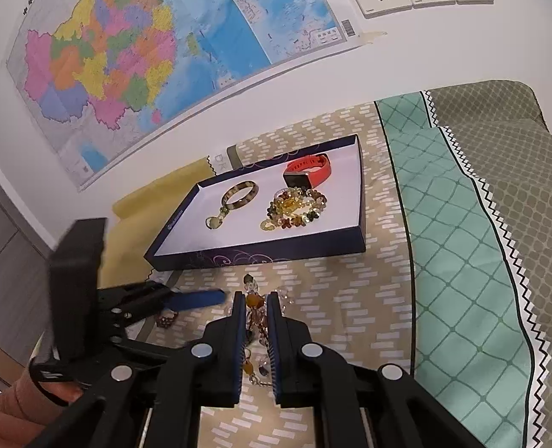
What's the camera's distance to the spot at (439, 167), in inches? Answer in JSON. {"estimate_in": 9.7}
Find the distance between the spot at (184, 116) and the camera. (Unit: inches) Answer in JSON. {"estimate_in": 19.1}
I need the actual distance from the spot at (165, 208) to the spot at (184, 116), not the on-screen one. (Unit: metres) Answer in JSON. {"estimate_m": 0.212}
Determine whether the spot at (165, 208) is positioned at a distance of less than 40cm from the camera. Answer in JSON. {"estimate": false}
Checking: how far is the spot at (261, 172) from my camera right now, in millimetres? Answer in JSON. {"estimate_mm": 412}
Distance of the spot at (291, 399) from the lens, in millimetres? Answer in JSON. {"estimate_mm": 64}
